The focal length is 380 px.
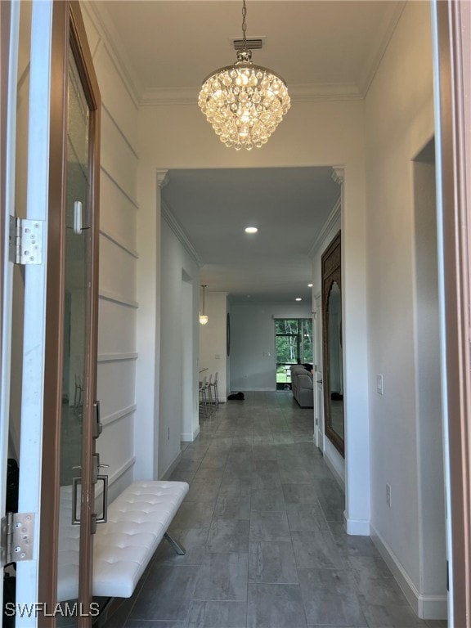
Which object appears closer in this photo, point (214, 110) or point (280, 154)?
point (214, 110)

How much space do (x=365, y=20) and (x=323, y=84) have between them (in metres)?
0.62

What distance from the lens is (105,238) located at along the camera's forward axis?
223 cm

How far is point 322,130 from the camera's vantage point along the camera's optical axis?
2.88 m

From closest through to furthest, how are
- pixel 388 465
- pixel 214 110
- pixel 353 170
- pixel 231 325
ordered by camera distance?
pixel 214 110, pixel 388 465, pixel 353 170, pixel 231 325

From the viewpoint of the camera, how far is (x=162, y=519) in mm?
2070

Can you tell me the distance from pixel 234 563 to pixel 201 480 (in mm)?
1633

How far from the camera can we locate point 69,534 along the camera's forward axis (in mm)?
1318

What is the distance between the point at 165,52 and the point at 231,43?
0.44m

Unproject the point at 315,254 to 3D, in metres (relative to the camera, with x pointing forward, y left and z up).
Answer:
(5.59, -1.18, 0.87)

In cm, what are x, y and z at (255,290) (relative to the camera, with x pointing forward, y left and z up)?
(983, -52, 60)

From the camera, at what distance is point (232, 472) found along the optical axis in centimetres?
423

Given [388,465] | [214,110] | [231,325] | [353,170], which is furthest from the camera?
[231,325]

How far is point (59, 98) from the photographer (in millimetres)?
990

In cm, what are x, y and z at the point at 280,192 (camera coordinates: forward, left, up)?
(346, -41, 111)

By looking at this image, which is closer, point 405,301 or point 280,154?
point 405,301

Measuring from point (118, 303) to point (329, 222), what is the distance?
2681 mm

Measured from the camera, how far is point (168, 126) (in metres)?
2.94

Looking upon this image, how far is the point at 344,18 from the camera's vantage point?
215 centimetres

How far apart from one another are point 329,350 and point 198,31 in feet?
11.2

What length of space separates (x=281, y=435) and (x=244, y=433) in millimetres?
605

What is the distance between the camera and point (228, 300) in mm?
11508

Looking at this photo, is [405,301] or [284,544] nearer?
[405,301]
